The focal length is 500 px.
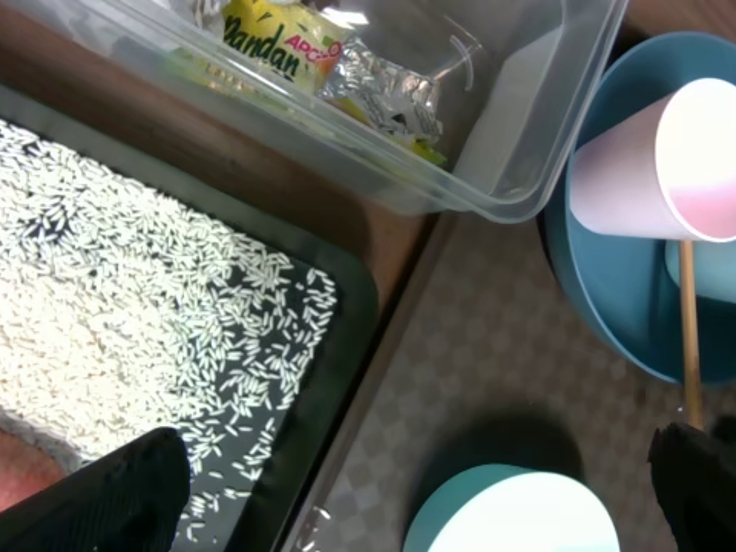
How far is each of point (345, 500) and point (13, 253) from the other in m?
0.189

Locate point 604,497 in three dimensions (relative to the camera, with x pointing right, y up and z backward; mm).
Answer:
(151, -142, -303)

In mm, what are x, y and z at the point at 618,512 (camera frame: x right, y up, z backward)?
(162, -154, -306)

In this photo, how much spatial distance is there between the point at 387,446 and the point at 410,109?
0.577 ft

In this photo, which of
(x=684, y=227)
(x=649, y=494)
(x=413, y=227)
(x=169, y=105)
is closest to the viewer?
(x=684, y=227)

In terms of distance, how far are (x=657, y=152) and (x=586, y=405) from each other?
16.4cm

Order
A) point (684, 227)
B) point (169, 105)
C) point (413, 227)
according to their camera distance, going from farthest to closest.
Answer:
point (413, 227), point (169, 105), point (684, 227)

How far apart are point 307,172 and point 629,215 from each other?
16.5cm

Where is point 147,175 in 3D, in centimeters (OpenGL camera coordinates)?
(-9.8, 4.5, -23.4)

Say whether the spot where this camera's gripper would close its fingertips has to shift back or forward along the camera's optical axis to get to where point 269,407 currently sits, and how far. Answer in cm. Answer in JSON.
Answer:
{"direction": "forward", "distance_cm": 15.5}

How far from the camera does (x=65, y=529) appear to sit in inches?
2.68

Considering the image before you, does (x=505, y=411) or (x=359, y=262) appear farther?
(x=505, y=411)

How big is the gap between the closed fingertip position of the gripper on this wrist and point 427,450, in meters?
0.188

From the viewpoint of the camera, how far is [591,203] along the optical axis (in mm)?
265

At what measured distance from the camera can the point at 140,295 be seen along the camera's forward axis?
0.234 m

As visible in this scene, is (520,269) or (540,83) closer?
(540,83)

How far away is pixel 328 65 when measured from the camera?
0.245 m

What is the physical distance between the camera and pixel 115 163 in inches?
9.09

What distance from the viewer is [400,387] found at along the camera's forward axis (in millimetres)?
267

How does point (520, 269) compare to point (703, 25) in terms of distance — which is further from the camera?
point (703, 25)

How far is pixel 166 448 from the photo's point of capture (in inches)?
3.65

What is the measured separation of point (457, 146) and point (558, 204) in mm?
65

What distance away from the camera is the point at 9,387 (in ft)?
0.718

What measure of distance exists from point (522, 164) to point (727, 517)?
0.156 meters

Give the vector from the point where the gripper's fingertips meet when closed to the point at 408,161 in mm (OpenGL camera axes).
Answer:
(6, 73, -74)

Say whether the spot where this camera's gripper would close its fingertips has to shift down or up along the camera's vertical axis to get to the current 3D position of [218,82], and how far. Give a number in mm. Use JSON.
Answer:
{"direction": "up", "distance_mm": 102}

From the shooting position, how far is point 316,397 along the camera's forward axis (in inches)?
9.97
